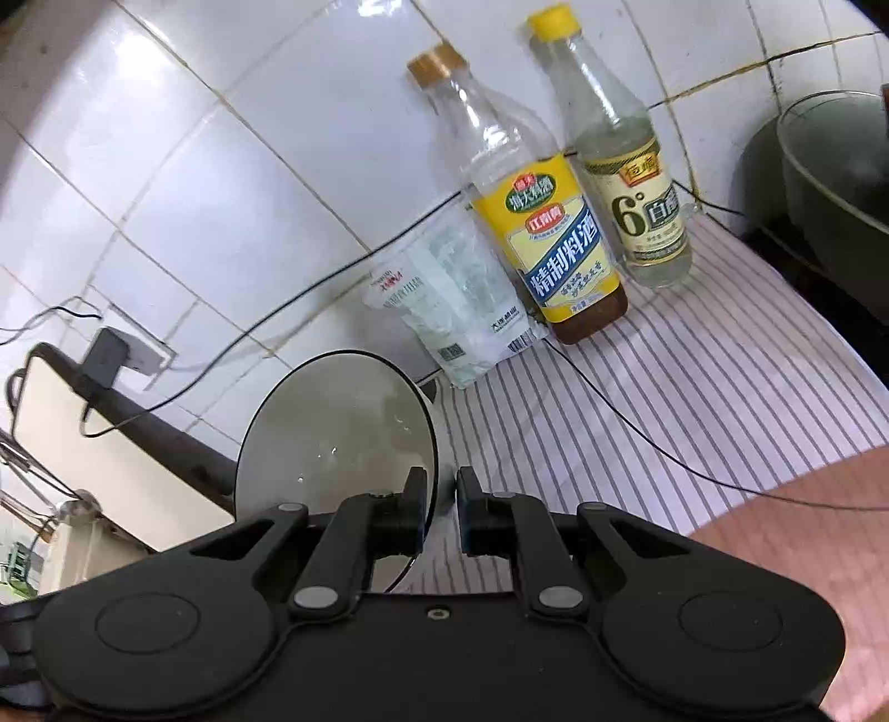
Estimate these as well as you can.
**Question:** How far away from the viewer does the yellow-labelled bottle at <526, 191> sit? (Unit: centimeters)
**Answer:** approx. 24.0 centimeters

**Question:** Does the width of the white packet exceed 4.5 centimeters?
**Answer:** yes

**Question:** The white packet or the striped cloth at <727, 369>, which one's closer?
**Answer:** the striped cloth

